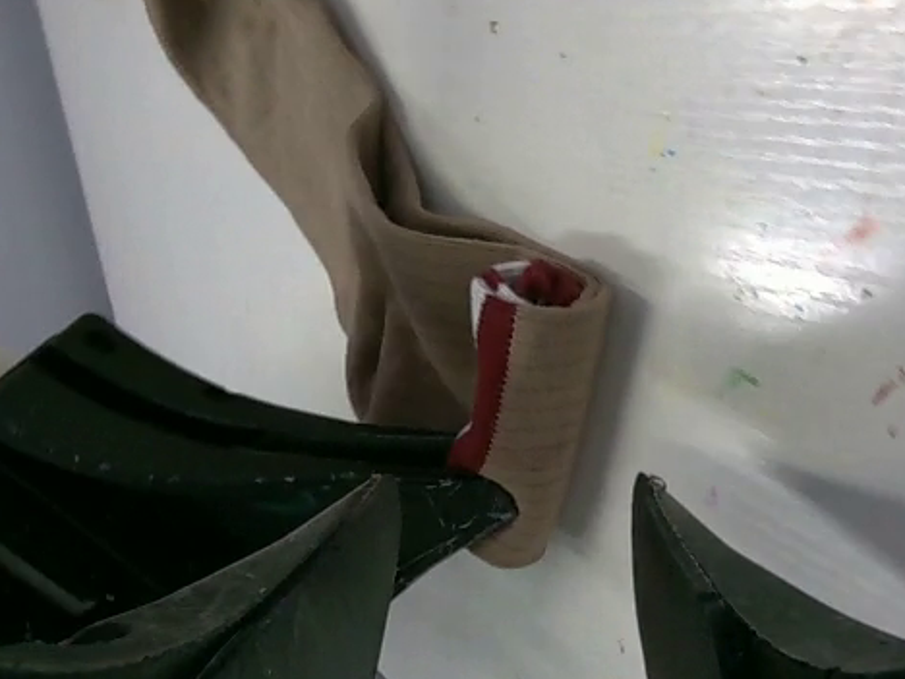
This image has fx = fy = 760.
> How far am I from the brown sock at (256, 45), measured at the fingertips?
19.8 centimeters.
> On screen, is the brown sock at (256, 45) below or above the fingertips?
Above.
